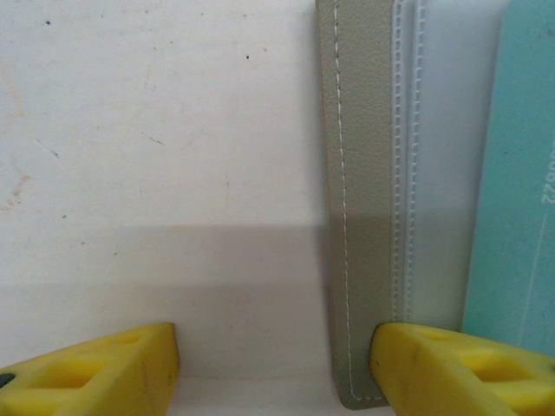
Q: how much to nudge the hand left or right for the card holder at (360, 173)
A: 0.015 metres to the right or so.
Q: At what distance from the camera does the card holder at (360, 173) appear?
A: 0.069 metres from the camera.
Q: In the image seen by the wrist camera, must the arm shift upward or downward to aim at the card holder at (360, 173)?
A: Up, toward the card holder at (360, 173).
